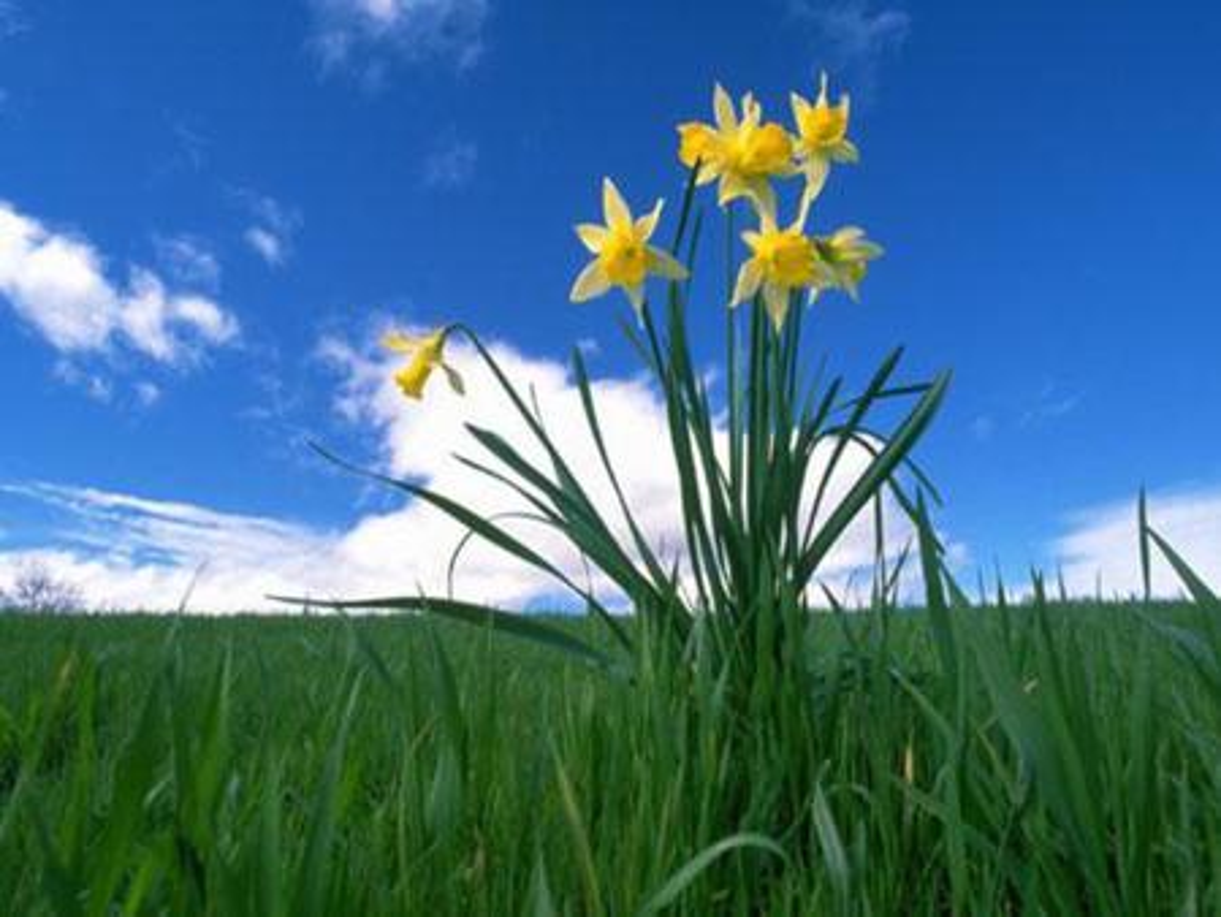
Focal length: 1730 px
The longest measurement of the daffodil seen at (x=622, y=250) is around 70 mm.
